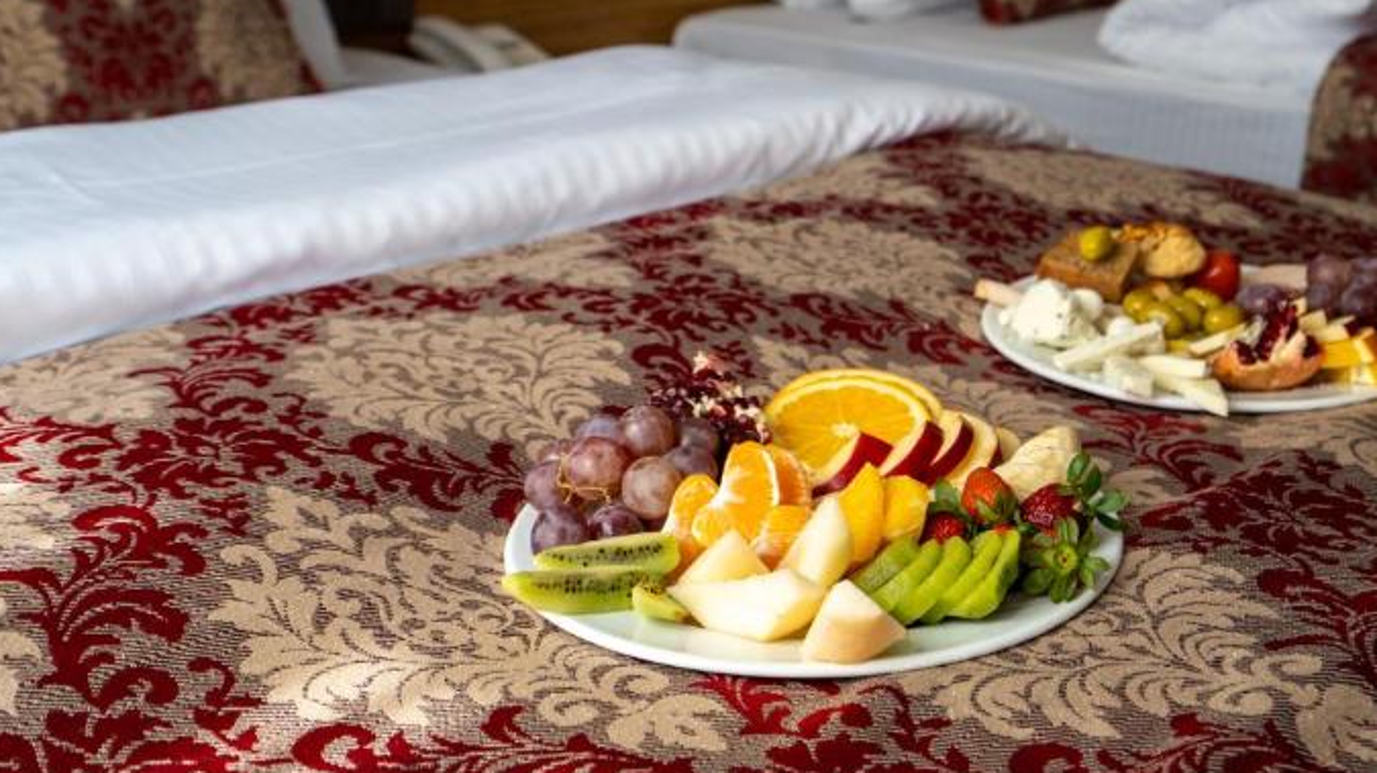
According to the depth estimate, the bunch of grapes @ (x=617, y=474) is 109 centimetres from the camera.
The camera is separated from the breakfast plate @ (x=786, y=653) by 101 centimetres.
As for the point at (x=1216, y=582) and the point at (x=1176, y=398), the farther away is the point at (x=1176, y=398).
